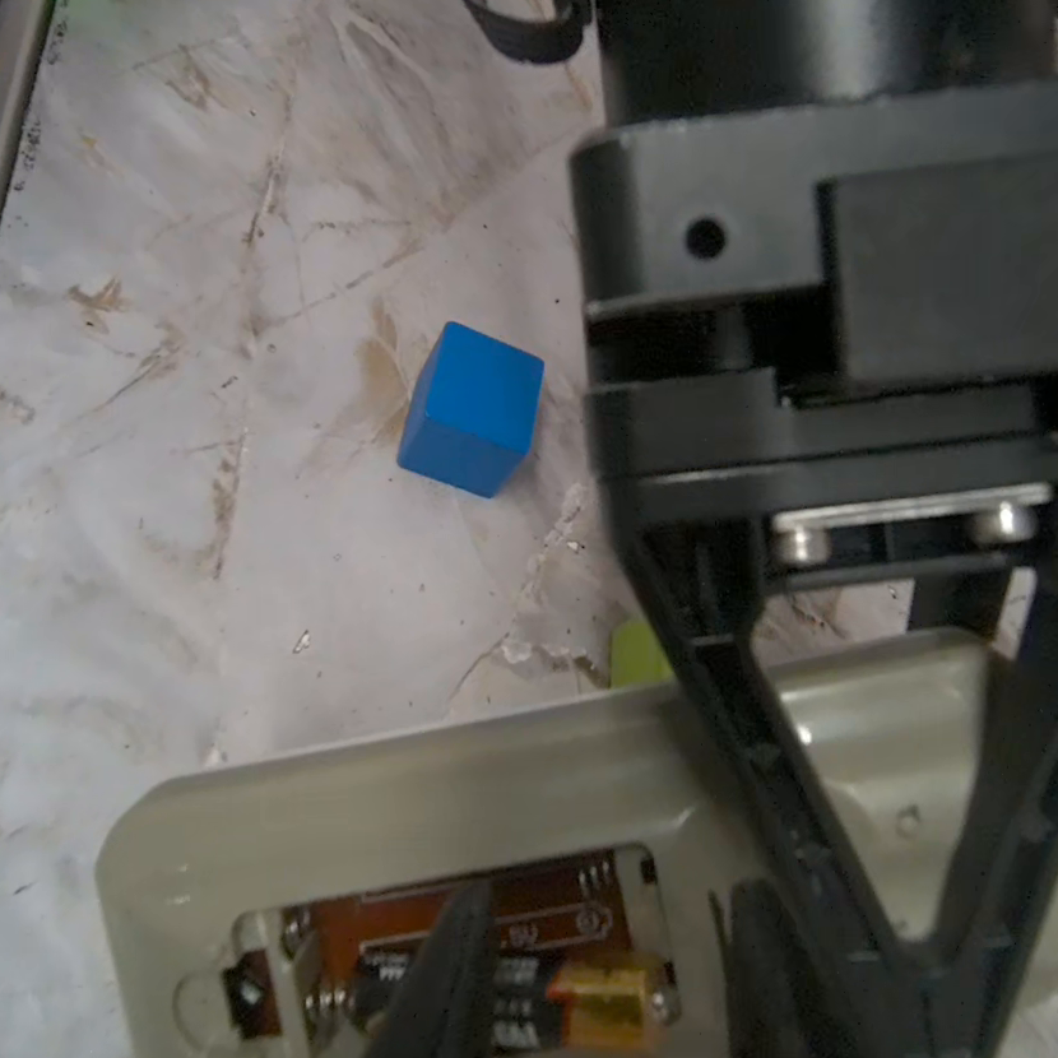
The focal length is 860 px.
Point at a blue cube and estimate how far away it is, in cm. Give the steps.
Pixel: (472, 407)
Edges: (449, 485), (501, 341)
Span in pixels = √((501 - 449)² + (485 - 341)²) = 153 px
Real span ≈ 4.0 cm
Depth = focal length · real span / span in pixels = 860 · 4.0 / 153 = 22.5 cm
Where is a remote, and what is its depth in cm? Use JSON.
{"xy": [418, 808], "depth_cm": 11.3}
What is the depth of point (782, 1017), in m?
0.07
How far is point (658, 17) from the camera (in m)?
0.10
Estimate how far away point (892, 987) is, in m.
0.10
